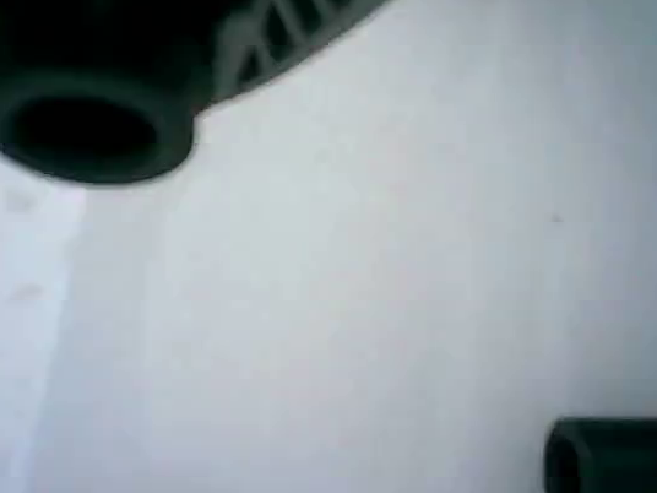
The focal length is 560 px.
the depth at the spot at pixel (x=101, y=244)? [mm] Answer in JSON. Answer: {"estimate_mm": 250}
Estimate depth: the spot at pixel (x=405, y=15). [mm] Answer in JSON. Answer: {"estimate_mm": 277}
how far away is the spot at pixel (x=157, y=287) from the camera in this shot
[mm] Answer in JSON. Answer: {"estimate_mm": 254}
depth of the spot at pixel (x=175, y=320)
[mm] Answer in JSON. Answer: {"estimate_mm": 256}
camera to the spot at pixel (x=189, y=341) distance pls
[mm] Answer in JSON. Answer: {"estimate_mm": 256}
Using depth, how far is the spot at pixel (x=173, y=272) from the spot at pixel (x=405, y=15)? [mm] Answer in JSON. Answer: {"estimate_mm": 168}
